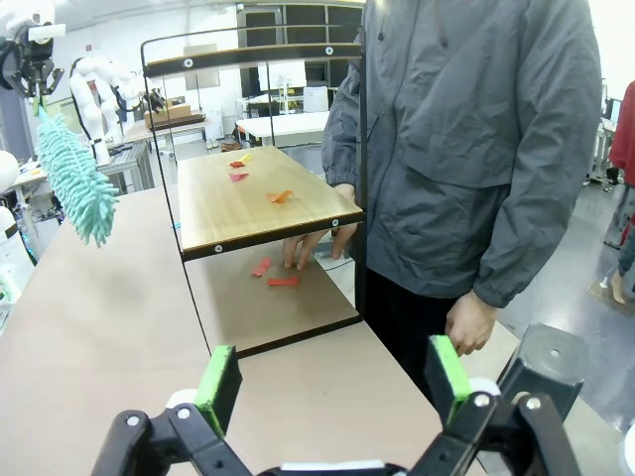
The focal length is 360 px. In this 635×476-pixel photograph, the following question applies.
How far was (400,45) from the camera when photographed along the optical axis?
0.485 meters

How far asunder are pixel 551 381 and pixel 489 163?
757 millimetres

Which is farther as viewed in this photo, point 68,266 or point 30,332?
point 68,266

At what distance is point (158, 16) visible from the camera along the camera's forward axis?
4.782m

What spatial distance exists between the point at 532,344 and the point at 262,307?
881 mm

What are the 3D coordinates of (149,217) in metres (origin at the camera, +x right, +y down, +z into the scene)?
(-0.428, -0.073, 0.835)

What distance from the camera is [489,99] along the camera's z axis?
1.302 ft

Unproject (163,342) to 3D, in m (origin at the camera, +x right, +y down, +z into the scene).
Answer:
(-0.214, 0.132, 0.449)

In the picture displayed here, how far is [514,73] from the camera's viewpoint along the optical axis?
1.202 ft

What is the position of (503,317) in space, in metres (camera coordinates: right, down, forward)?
(0.905, 0.349, 1.562)

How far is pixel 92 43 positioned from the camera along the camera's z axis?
14.519 ft

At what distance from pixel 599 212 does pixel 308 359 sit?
3.382 meters

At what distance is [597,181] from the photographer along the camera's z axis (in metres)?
3.304

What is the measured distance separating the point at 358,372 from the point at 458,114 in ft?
1.152

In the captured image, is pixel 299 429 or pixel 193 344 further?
pixel 193 344

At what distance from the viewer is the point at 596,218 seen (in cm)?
244.3

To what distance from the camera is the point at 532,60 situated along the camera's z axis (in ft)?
1.098

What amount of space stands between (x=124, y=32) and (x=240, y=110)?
2.576m

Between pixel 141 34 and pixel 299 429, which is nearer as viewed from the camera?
pixel 299 429

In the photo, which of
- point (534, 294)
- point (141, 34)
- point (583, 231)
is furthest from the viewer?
point (141, 34)

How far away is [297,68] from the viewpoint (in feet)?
16.900

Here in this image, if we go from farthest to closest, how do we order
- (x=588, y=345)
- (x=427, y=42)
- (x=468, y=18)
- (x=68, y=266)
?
1. (x=588, y=345)
2. (x=68, y=266)
3. (x=427, y=42)
4. (x=468, y=18)

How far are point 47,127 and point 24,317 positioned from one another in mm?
344
